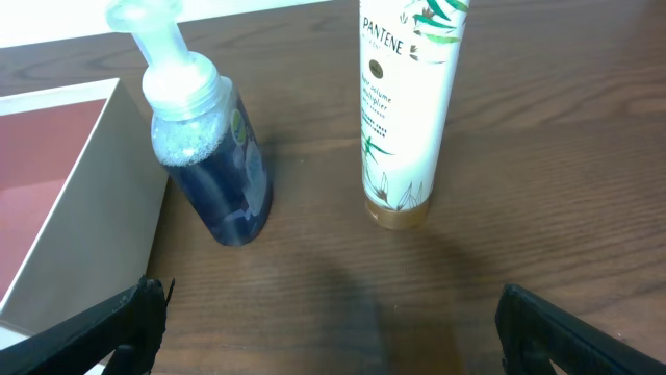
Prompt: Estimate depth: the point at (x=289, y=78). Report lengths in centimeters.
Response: About 39.9 centimeters.

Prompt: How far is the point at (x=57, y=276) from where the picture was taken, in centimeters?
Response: Estimated at 16.5 centimeters.

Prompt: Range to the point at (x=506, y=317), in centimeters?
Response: It's about 9.1 centimeters away.

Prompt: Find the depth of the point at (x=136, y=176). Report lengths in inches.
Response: Looks like 10.0 inches.

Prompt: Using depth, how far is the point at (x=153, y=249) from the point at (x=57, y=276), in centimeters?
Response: Just about 9.9 centimeters.

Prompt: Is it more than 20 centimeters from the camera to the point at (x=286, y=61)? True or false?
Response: true

